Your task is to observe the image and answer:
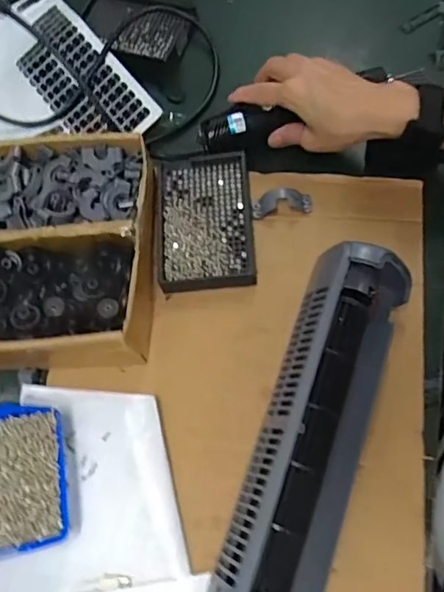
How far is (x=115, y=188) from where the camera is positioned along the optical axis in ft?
1.57

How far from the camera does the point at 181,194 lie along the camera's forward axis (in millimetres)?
512

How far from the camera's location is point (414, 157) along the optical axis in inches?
20.21

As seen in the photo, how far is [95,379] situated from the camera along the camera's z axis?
462 millimetres

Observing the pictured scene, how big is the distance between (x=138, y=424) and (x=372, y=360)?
0.655ft

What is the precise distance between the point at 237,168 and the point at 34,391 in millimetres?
283

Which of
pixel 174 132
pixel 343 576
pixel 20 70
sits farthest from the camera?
pixel 20 70

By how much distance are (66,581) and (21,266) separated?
0.27m

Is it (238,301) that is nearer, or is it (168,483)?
(168,483)

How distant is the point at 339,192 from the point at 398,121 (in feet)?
0.29

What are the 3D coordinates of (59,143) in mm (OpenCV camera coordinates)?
(-150, -140, 484)

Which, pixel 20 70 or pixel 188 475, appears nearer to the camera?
pixel 188 475

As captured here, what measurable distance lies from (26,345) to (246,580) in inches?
9.35

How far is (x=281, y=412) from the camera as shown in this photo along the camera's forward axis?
14.62 inches

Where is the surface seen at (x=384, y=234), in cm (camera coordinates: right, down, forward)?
(15.4, -5.8, 49.0)

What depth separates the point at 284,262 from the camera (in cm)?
49.1

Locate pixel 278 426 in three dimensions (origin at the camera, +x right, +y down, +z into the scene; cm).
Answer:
(4.1, 9.3, 36.7)

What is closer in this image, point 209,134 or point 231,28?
point 209,134

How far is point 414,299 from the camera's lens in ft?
1.50

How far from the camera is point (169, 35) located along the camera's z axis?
0.60 meters

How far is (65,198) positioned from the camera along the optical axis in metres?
0.49

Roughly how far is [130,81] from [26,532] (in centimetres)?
45.3

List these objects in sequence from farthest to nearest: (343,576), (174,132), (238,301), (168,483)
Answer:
(174,132)
(238,301)
(168,483)
(343,576)
